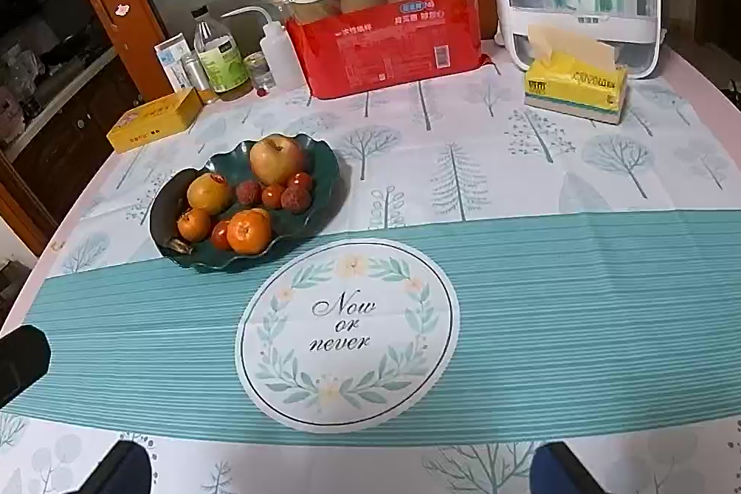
Input: After a quarter turn to the left, which edge would the yellow tissue box at x=168, y=116 be closer to, the top or bottom?
(A) bottom
(B) top
Output: A
Input: If we cropped this photo down to only its left half, would the yellow tissue box at x=168, y=116 still be in it?
(A) no
(B) yes
Output: B
